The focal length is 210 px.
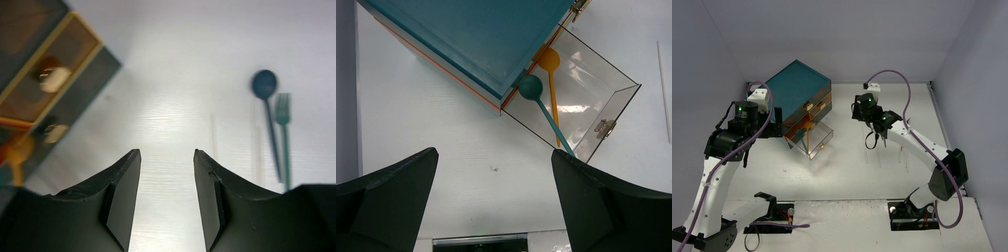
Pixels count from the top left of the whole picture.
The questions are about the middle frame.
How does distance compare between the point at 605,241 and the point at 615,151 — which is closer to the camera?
the point at 605,241

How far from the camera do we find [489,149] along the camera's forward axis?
0.443m

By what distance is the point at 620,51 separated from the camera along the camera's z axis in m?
0.457

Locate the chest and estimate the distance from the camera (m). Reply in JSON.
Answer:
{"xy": [478, 36], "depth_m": 0.213}

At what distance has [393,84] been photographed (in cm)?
44.7

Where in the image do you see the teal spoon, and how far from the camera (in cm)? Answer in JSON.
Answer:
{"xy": [531, 87], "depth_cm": 34.3}

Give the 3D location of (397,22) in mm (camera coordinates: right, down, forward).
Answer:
(-109, -111, 210)

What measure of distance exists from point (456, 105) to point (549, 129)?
21.0 cm

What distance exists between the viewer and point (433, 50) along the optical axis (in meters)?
0.213

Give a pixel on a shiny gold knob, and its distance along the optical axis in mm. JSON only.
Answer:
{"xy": [604, 126], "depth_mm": 335}

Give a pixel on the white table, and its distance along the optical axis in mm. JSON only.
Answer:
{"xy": [441, 115], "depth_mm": 445}

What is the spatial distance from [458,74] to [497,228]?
13.36 inches

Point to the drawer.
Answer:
[609, 89]

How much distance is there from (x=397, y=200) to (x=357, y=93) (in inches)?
17.99

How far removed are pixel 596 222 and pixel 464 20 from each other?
0.215 meters

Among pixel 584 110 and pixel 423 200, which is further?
pixel 584 110

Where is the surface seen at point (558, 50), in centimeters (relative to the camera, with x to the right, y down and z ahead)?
(12.5, -17.4, 45.0)

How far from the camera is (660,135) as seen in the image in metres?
0.450

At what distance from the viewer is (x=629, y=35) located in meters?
0.459

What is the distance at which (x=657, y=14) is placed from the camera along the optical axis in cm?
46.2

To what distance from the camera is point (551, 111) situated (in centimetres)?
43.7

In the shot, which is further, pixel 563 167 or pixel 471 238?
pixel 471 238
